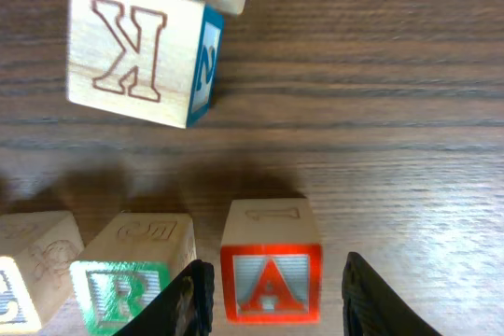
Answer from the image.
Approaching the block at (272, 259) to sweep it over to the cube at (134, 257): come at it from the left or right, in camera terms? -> right
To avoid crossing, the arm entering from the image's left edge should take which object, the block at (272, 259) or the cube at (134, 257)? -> the cube
